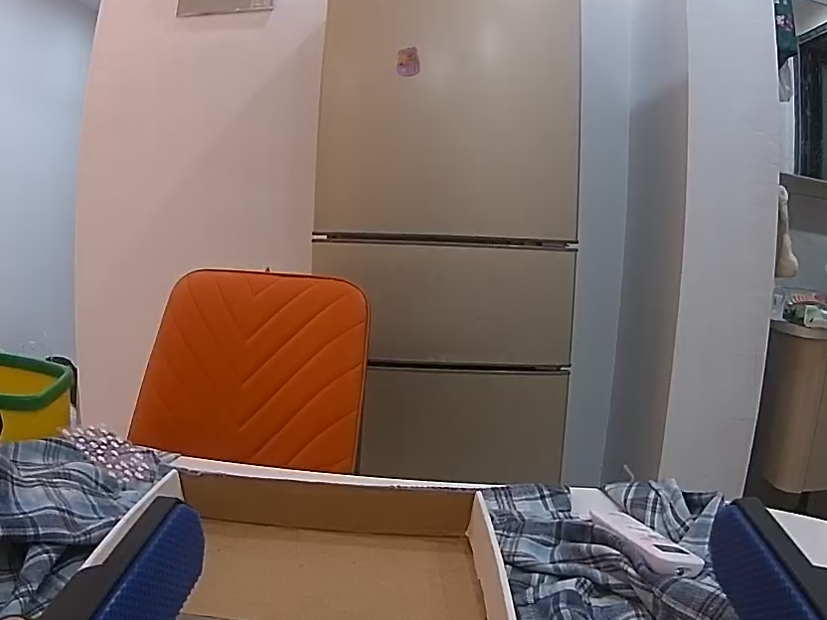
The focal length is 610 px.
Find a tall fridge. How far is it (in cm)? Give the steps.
Location: (450, 77)
Edges: (318, 172), (578, 183)
Size in pixels = √((578 − 318)² + (183 − 172)²) = 260 px
Actual size ≈ 50.2 cm
Distance from the camera = focal length × actual size / size in pixels = 610 × 50.2 / 260 = 117.8 cm
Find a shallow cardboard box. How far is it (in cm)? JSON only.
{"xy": [385, 575], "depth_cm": 38.5}
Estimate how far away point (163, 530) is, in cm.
9.1
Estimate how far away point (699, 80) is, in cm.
118.9
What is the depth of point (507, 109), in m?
1.121
